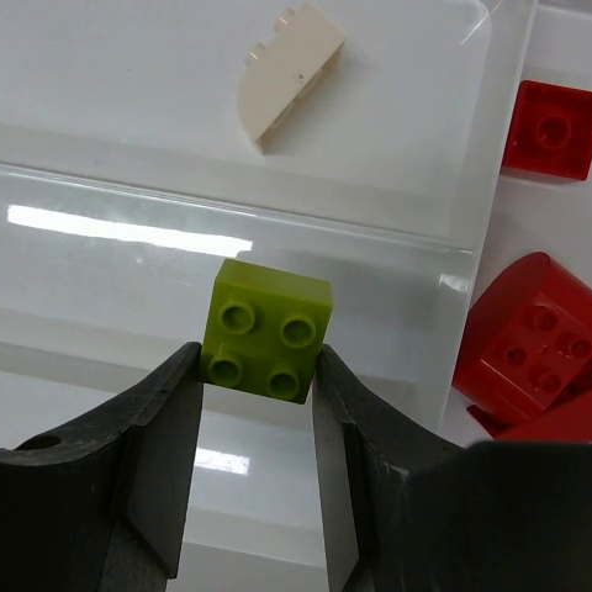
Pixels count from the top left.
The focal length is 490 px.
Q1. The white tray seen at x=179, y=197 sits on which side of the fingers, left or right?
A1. left

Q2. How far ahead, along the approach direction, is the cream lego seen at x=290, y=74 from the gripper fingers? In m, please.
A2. 0.086 m

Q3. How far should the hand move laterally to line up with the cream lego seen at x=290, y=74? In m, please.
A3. 0.010 m right

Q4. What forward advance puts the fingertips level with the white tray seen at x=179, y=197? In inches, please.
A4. 3.2 in

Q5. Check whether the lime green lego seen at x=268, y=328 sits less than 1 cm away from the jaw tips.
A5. no

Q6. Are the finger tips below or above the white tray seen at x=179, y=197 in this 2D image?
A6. below

